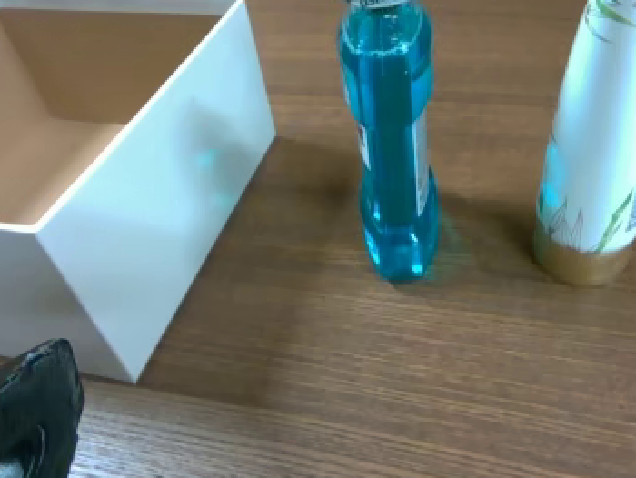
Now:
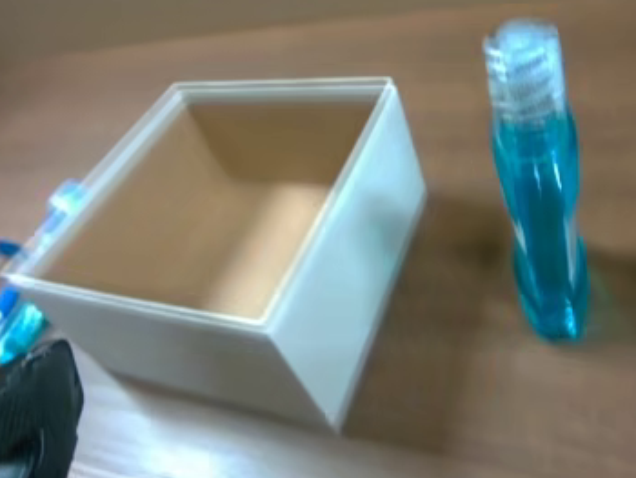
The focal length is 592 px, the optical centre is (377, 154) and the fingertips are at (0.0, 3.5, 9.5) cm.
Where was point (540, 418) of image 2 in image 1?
[376, 362]
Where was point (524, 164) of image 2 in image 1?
[371, 56]
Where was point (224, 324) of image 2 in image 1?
out of view
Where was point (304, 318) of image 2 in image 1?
[96, 233]
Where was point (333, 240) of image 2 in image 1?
[146, 147]
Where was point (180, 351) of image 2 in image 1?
out of view
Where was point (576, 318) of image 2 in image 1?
[422, 254]
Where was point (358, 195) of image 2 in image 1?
[188, 108]
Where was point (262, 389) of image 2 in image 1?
[41, 330]
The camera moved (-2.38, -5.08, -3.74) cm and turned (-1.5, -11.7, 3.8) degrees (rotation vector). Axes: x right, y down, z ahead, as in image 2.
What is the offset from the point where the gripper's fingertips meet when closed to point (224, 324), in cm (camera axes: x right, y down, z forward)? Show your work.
Same point in image 1: out of view, so can't triangulate
Depth ≈ 27.0 cm
Right of the camera = (x − centre x) × depth ÷ focal length = (224 − 377) × 27.0 ÷ 592 = -7.0 cm
Down from the camera = (y − centre y) × depth ÷ focal length = (324 − 154) × 27.0 ÷ 592 = 7.8 cm
Offset = (right, down, depth) − fingertips = (-7.0, 7.8, 27.0) − (0.0, 3.5, 9.5) = (-7.0, 4.3, 17.5) cm
Between the fingers? no
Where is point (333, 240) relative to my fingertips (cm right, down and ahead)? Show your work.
Same point in image 1: (146, 147)
Lens distortion: small
With the camera's turn undone = (146, 147) rotated by (1.5, 11.7, -3.8) degrees = (276, 143)
Shift in y = 143 − 240 = -97 px
Pixels from centre = 143 − 154 = -11 px
Depth = (focal length × move down − pixels from centre × move ahead) ÷ shift = (592 × (-5.08) − (-11) × (-3.74)) ÷ (-97) = (-3007.36 − 41.14) ÷ (-97) = -3048.5 ÷ (-97) = 31.4 cm
Right of the camera = (x − centre x) × depth ÷ focal length = (333 − 377) × 31.4 ÷ 592 = -2.3 cm
Down from the camera = (y − centre y) × depth ÷ focal length = (240 − 154) × 31.4 ÷ 592 = 4.6 cm
Offset = (right, down, depth) − fingertips = (-2.3, 4.6, 31.4) − (0.0, 3.5, 9.5) = (-2.3, 1.1, 21.9) cm
Between the fingers? no
